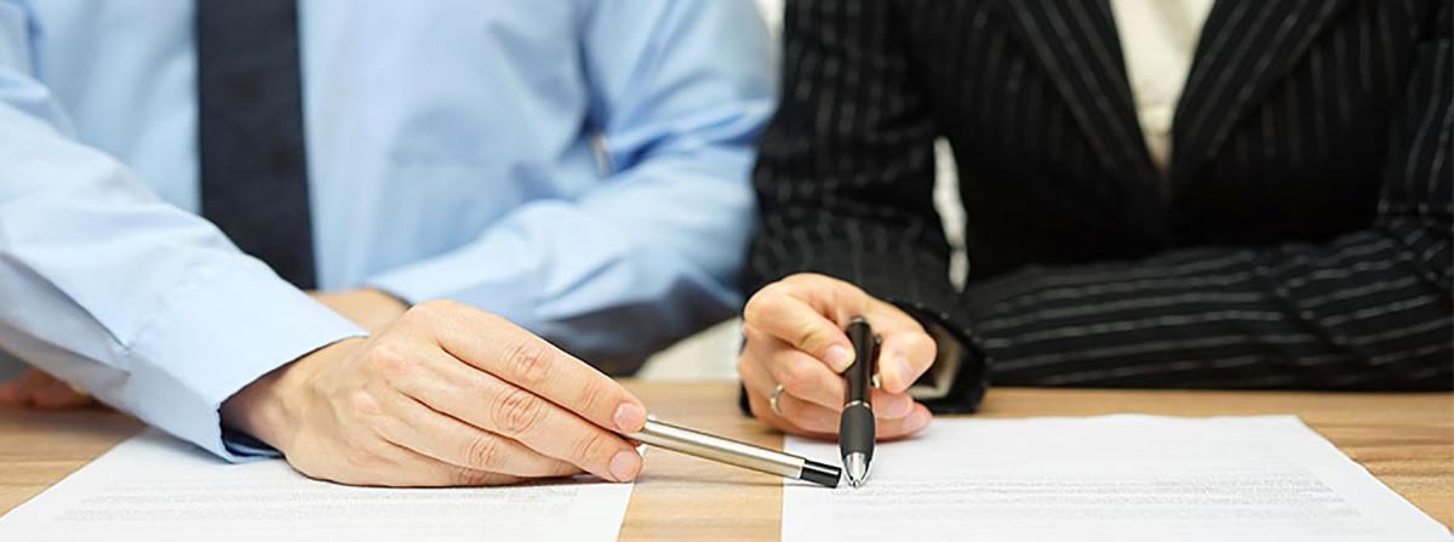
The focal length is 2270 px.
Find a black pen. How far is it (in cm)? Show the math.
Position in the image: (858, 404)
Endpoints: (856, 486), (863, 318)
Span in pixels = sqrt((863 - 856)**2 + (486 - 318)**2) = 168 px
True span ~ 7.4 cm
Distance from the camera = focal length * true span / span in pixels = 2270 * 7.4 / 168 = 100.0 cm
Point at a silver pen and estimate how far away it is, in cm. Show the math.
Position in the image: (734, 452)
Endpoints: (627, 433), (837, 478)
Span in pixels = sqrt((837 - 627)**2 + (478 - 433)**2) = 215 px
True span ~ 9.1 cm
Distance from the camera = focal length * true span / span in pixels = 2270 * 9.1 / 215 = 96.1 cm
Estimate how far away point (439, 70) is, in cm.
130.9
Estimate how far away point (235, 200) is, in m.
1.274
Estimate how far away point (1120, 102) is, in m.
1.283
